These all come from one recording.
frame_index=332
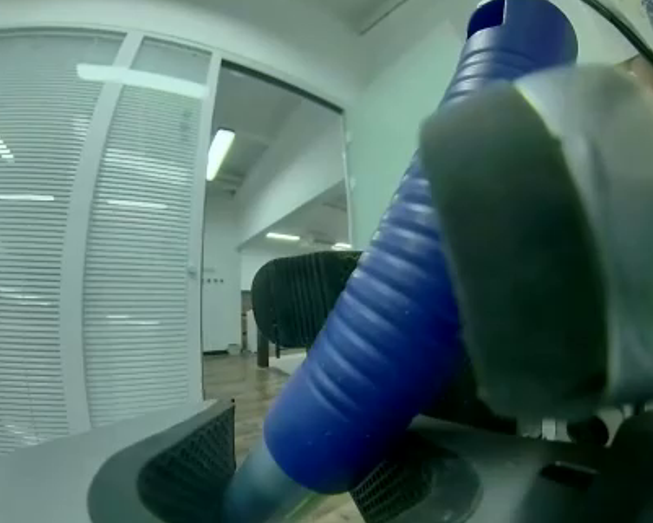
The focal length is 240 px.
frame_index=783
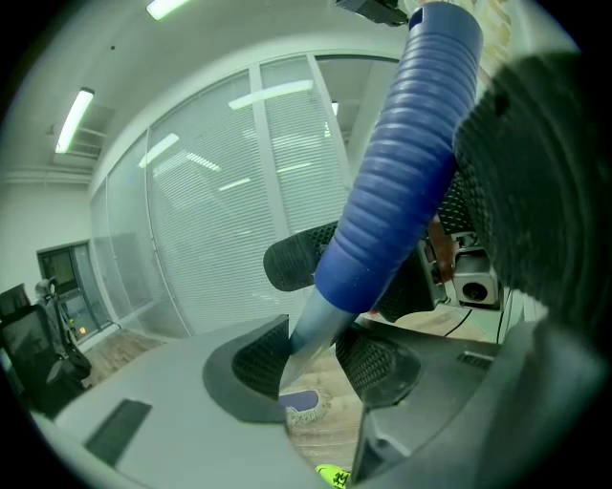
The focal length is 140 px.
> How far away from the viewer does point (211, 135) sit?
78.4 cm.
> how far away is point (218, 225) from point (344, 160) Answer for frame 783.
93.7 cm.
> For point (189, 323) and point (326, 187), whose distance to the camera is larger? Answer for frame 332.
Point (326, 187).
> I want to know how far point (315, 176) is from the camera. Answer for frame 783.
83.3 cm.
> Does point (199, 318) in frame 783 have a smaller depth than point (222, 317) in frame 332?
Yes.
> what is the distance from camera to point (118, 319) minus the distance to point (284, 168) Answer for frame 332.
-259.2 cm.
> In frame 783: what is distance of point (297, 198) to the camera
85.7 cm.
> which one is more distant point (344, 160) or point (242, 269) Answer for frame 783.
Point (242, 269).
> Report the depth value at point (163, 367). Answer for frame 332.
75.8 cm.
